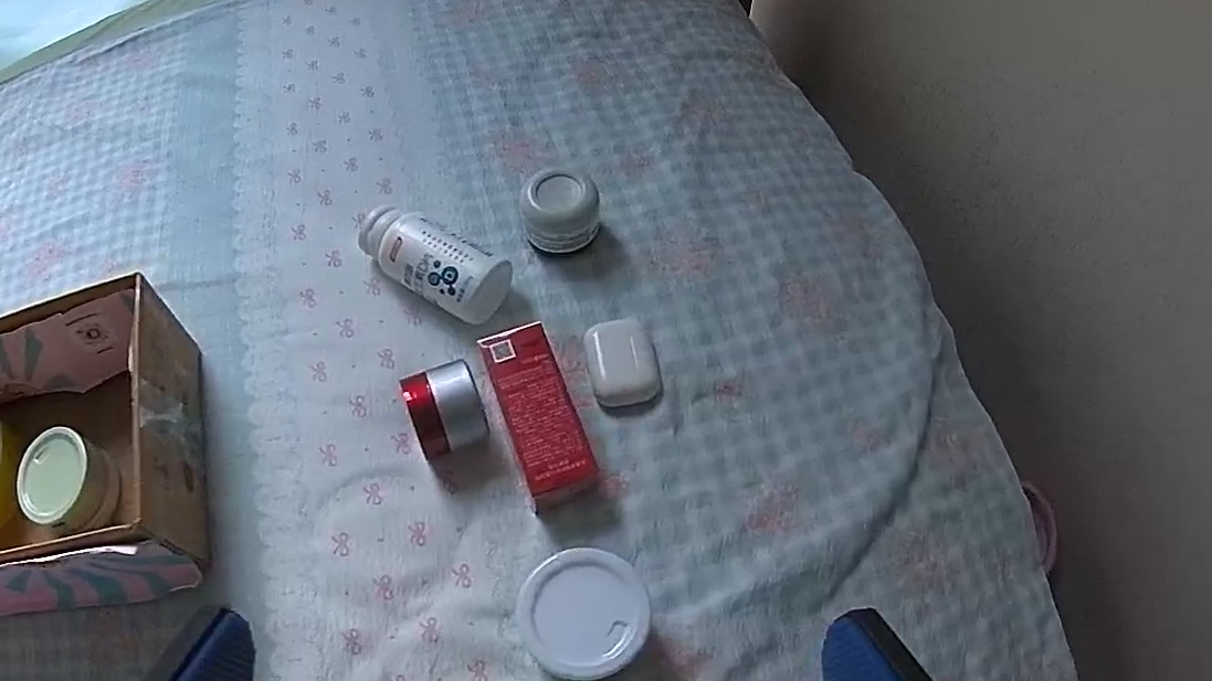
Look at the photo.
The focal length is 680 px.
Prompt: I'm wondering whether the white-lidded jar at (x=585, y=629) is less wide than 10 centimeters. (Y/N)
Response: Y.

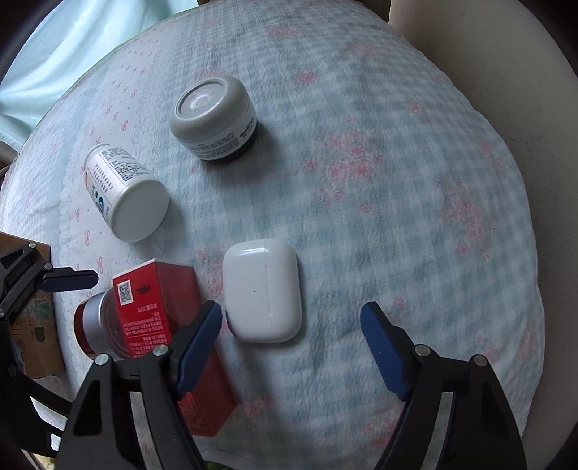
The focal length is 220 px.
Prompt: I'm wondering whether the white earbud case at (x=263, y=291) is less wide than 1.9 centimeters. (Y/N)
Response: N.

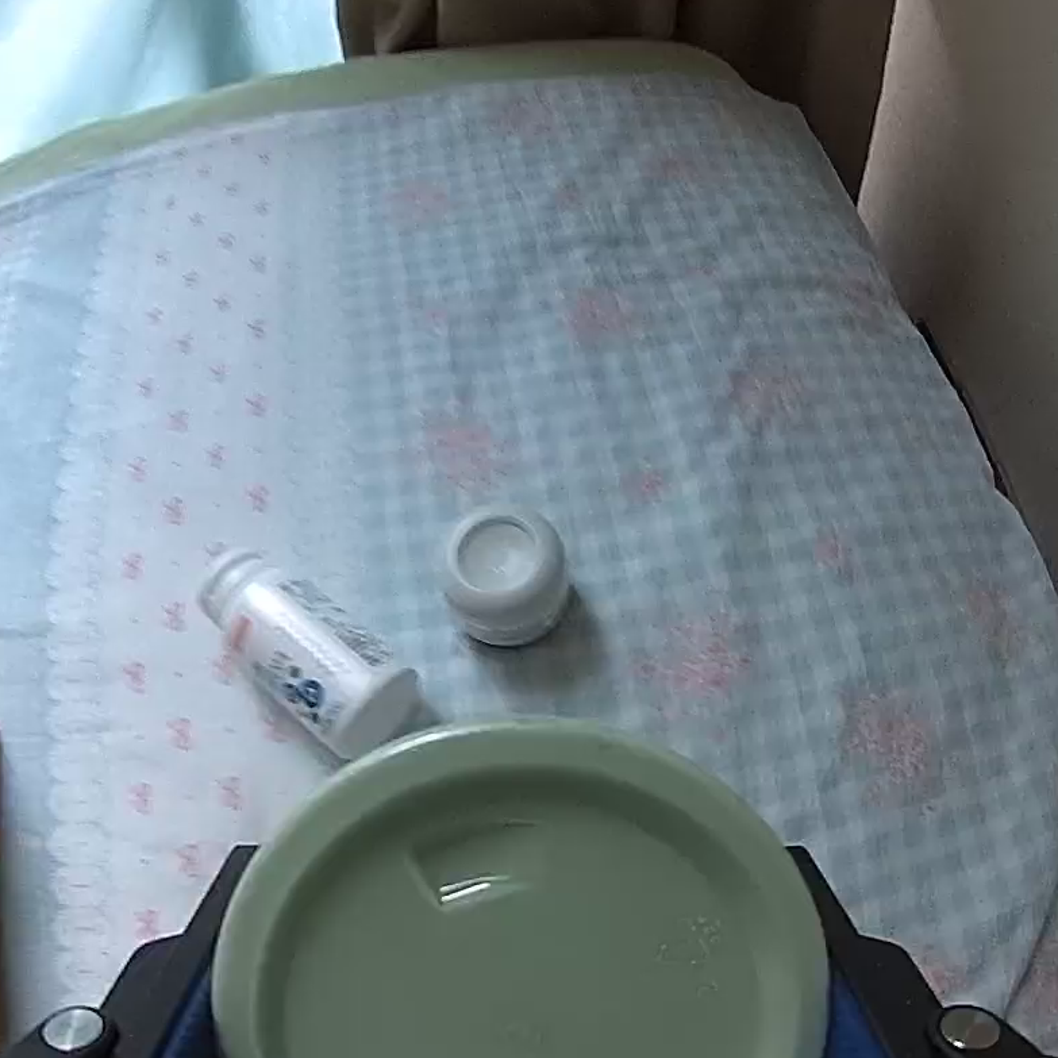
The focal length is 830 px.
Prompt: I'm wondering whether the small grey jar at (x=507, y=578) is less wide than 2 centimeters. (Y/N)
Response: N.

